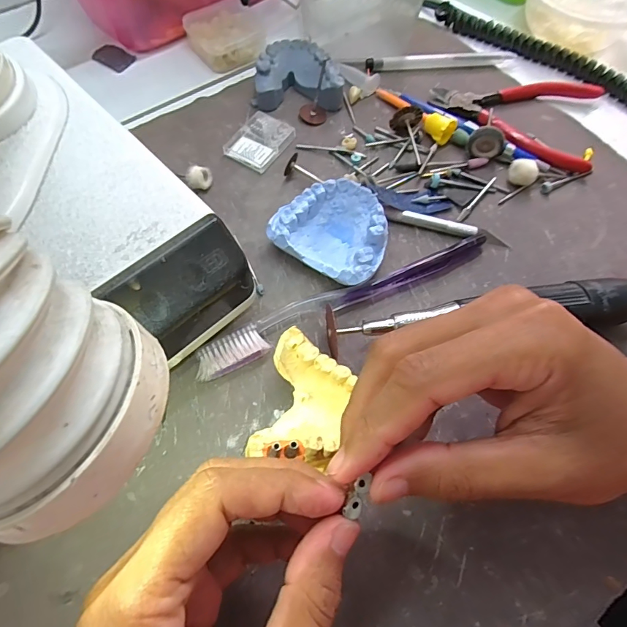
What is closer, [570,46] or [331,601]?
[331,601]

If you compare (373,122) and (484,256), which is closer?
(484,256)

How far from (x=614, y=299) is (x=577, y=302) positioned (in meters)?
0.022

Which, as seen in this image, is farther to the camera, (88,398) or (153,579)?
(153,579)

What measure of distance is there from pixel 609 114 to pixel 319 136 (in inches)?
9.39

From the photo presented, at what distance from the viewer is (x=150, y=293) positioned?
18.3 centimetres

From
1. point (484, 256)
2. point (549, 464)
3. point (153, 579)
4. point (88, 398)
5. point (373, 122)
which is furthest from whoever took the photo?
point (373, 122)

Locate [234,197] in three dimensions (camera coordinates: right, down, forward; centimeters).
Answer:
(-5.3, -7.8, 28.4)

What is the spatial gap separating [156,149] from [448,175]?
207 mm

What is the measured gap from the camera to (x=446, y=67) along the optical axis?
35.0 cm

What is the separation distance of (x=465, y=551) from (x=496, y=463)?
8.5 cm

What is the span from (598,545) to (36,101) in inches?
13.76

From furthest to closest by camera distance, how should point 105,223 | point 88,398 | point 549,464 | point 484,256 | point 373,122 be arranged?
point 373,122 → point 484,256 → point 105,223 → point 549,464 → point 88,398

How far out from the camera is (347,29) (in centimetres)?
36.1

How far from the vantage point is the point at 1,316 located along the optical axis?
0.260ft

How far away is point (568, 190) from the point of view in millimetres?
300

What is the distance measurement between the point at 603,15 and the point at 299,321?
1.126 feet

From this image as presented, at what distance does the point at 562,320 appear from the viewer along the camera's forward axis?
131 mm

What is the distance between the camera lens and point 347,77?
1.082 ft

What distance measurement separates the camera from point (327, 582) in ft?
0.437

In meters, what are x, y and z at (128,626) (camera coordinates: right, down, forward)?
(-0.049, 0.083, 0.111)

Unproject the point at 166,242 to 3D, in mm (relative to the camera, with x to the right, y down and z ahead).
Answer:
(-65, -32, 187)

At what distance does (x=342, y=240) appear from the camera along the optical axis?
0.260m
